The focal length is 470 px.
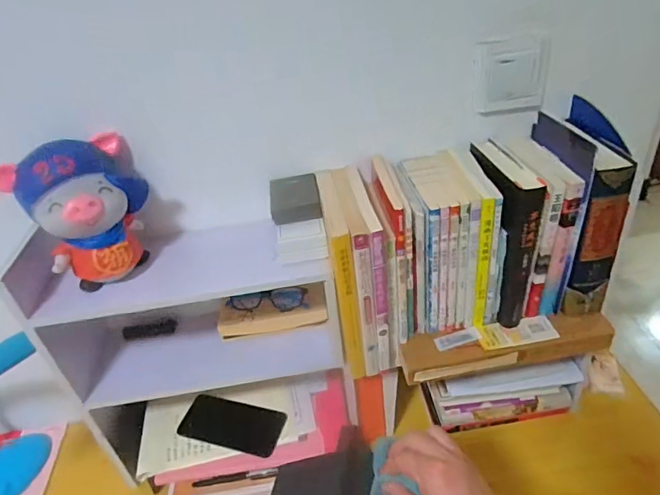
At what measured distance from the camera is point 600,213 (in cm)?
55.4

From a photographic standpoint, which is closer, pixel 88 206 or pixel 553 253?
pixel 88 206

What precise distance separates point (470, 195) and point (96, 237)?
452 millimetres

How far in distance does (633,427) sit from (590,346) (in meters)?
0.24

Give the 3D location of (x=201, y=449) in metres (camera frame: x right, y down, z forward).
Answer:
(-0.192, 0.302, 0.698)

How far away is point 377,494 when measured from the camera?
1.308 ft

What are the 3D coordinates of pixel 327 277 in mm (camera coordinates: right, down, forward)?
(-3, 38, 590)

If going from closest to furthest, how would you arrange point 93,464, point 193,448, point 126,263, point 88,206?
1. point 88,206
2. point 126,263
3. point 193,448
4. point 93,464

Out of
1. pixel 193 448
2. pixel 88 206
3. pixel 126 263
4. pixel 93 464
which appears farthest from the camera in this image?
pixel 93 464

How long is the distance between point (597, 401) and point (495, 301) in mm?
313

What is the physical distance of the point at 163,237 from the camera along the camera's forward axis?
659 mm

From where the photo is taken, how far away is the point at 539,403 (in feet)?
2.52

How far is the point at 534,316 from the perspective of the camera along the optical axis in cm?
65.9

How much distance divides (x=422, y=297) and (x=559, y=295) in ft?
0.62

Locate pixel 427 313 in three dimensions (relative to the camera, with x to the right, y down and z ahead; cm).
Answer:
(13.3, 9.0, 63.6)

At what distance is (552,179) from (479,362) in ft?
0.81

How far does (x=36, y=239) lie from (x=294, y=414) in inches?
17.31

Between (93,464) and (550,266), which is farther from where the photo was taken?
(93,464)

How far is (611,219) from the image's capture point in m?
0.56

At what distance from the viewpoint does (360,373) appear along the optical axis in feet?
2.12

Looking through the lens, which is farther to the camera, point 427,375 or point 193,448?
point 193,448

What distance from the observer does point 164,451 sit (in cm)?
69.8

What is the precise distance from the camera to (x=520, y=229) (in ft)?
1.86
